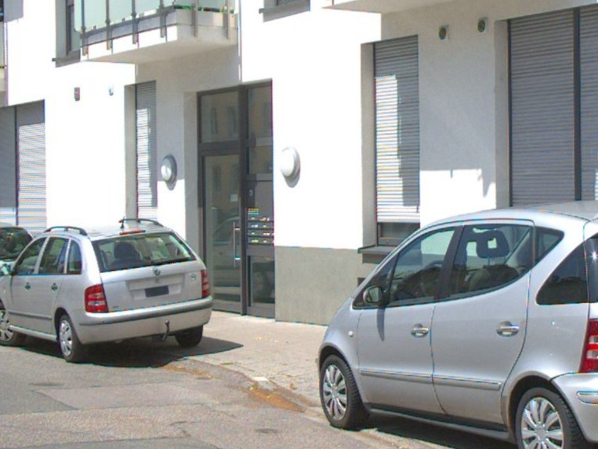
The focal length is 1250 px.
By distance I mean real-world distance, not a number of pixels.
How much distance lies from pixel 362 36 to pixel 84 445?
7.47 m

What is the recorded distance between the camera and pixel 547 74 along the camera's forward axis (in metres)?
12.8

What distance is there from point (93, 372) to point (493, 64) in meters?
5.24

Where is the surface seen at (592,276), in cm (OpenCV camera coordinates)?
(171, 29, 720)

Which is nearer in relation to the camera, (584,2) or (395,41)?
(584,2)

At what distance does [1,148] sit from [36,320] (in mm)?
10812

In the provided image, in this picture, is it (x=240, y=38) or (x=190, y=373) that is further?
(x=240, y=38)

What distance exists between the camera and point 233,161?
19350 mm

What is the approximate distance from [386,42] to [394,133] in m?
1.04

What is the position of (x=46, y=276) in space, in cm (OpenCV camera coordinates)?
(-293, 58, 1473)

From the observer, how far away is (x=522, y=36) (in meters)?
13.1

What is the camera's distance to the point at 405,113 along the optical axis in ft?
48.3

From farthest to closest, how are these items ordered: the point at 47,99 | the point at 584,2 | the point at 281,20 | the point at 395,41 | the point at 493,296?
the point at 47,99 > the point at 281,20 > the point at 395,41 > the point at 584,2 > the point at 493,296

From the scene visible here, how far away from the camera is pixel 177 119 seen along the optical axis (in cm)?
1893

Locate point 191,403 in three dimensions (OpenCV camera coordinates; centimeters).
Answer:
(-93, 149, 1102)

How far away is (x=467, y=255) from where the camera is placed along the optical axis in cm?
844

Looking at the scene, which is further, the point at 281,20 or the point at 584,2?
the point at 281,20

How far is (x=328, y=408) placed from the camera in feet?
32.5

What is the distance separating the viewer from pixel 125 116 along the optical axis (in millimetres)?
20330

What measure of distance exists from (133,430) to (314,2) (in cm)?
776

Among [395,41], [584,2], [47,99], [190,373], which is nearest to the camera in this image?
[584,2]

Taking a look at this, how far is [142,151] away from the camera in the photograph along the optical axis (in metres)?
20.3

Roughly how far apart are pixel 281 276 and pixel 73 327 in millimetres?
3416
